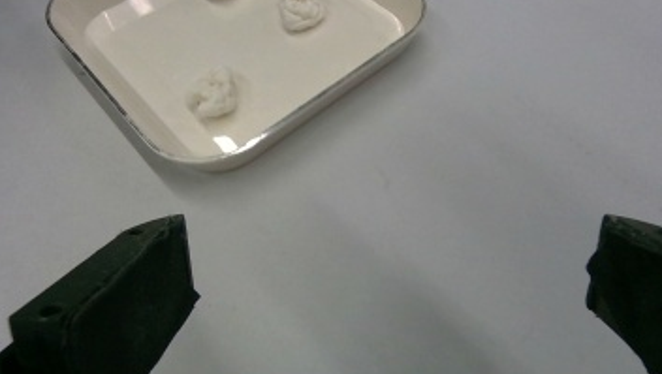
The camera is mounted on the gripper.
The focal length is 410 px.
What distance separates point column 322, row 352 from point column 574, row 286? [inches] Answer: around 3.7 in
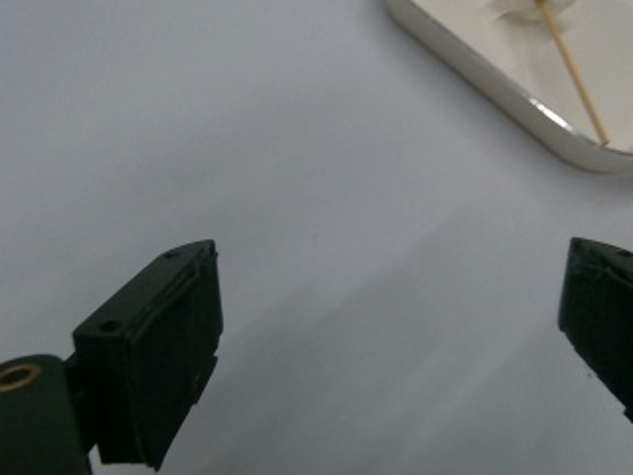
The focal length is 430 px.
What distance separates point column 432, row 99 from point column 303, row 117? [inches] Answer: around 2.1 in
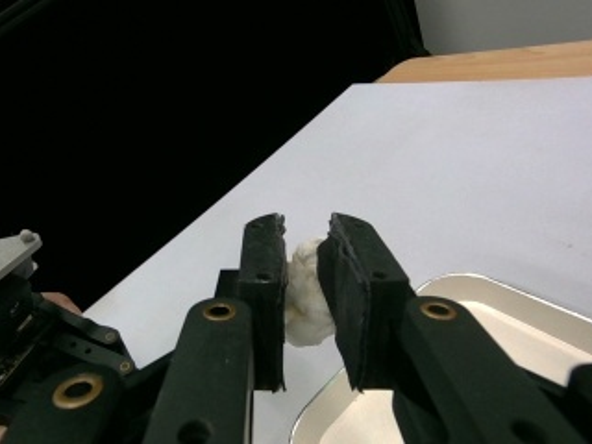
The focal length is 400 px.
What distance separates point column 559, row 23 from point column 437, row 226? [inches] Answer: around 34.7 in
